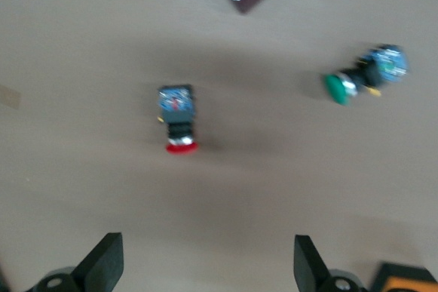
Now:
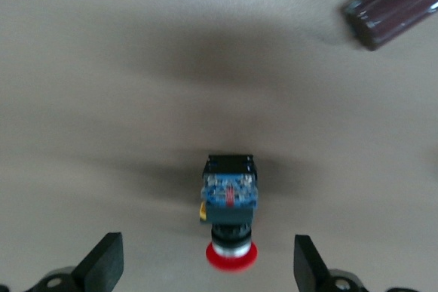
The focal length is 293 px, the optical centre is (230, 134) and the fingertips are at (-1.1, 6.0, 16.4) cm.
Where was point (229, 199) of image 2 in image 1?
[174, 105]
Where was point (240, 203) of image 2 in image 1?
[181, 107]
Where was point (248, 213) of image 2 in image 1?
[187, 114]
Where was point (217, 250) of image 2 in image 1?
[171, 142]
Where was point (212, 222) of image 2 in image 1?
[166, 122]
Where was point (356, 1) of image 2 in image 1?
out of view
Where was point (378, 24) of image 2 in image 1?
out of view
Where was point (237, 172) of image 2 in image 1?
[177, 89]
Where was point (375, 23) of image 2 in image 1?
out of view
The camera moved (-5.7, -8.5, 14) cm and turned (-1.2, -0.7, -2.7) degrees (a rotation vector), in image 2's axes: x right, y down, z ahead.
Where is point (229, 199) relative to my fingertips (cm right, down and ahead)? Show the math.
Same point in image 1: (174, 105)
Lens distortion: small
Corrected for the turn = (174, 105) rotated by (1.2, 0.7, 2.7) degrees = (179, 96)
Parallax in y = 96 - 199 = -103 px
Pixels from centre = 96 - 134 = -38 px
Depth = (focal length * move down - pixels from centre * move ahead) / parallax = (293 * (-8.5) - (-38) * 14) / (-103) = (-2490.5 - (-532)) / (-103) = -1958.5 / (-103) = 19.0 cm
Right of the camera = (x - centre x) * depth / focal length = (229 - 230) * 19.0 / 293 = -0.1 cm
Down from the camera = (y - centre y) * depth / focal length = (199 - 134) * 19.0 / 293 = 4.2 cm
From the fingertips = (right, down, depth) - fingertips = (-0.1, 4.2, 19.0) - (-1.1, 6.0, 16.4) = (1.0, -1.8, 2.6) cm
Between the fingers? no
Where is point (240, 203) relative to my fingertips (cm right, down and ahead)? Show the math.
Same point in image 1: (181, 107)
Lens distortion: small
Corrected for the turn = (181, 107) rotated by (1.2, 0.7, 2.7) degrees = (186, 99)
Parallax in y = 99 - 203 = -104 px
Pixels from centre = 99 - 134 = -35 px
Depth = (focal length * move down - pixels from centre * move ahead) / parallax = (293 * (-8.5) - (-35) * 14) / (-104) = (-2490.5 - (-490)) / (-104) = -2000.5 / (-104) = 19.2 cm
Right of the camera = (x - centre x) * depth / focal length = (240 - 230) * 19.2 / 293 = 0.7 cm
Down from the camera = (y - centre y) * depth / focal length = (203 - 134) * 19.2 / 293 = 4.5 cm
From the fingertips = (right, down, depth) - fingertips = (0.7, 4.5, 19.2) - (-1.1, 6.0, 16.4) = (1.8, -1.5, 2.8) cm
Between the fingers? no
